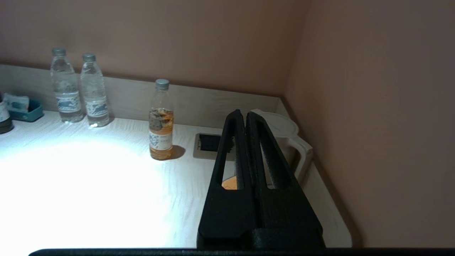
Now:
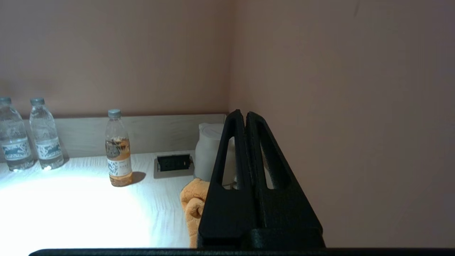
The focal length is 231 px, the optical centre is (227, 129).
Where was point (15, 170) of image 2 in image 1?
[66, 121]
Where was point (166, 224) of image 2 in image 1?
[199, 215]
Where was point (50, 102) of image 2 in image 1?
[101, 59]
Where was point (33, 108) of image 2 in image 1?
[85, 64]
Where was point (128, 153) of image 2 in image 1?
[171, 127]
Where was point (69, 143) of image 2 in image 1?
[116, 103]
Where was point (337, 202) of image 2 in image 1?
out of view
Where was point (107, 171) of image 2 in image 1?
[147, 141]
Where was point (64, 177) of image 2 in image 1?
[107, 138]
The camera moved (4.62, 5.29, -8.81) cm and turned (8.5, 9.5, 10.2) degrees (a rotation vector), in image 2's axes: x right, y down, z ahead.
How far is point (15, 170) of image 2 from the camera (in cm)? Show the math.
Match in image 1: (66, 121)
Lens distortion: small
Corrected for the turn = (66, 121) rotated by (-8.5, -9.5, -10.2) degrees = (2, 194)
Disparity in y = 194 - 170 = 24 px
Pixels from centre = 194 - 129 = 65 px
Depth = (focal length * move down - pixels from centre * move ahead) / disparity = (231 * 5.29 - 65 * (-8.81)) / 24 = (1221.99 - (-572.65)) / 24 = 1794.64 / 24 = 74.8 cm
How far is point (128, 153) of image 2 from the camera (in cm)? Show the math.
Match in image 1: (171, 127)
Lens distortion: small
Corrected for the turn = (171, 127) rotated by (-8.5, -9.5, -10.2) degrees = (131, 177)
Disparity in y = 177 - 153 = 24 px
Pixels from centre = 177 - 129 = 48 px
Depth = (focal length * move down - pixels from centre * move ahead) / disparity = (231 * 5.29 - 48 * (-8.81)) / 24 = (1221.99 - (-422.88)) / 24 = 1644.87 / 24 = 68.5 cm
